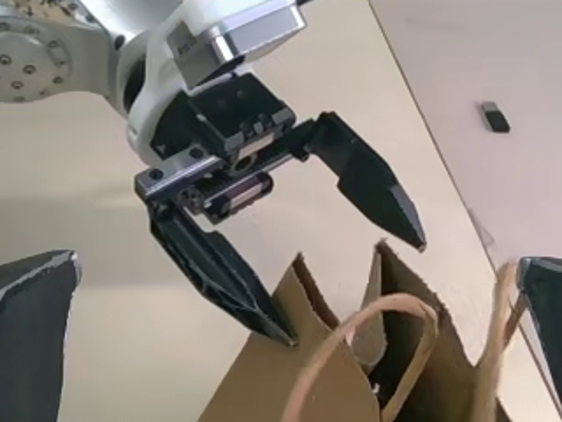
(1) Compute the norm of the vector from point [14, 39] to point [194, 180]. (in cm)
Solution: 10.4
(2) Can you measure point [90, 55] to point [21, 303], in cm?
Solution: 24.0
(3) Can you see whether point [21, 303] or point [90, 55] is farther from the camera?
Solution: point [90, 55]
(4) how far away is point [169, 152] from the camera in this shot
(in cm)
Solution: 27.9
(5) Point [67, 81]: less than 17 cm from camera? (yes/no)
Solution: No.
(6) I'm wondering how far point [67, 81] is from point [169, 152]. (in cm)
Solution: 7.0
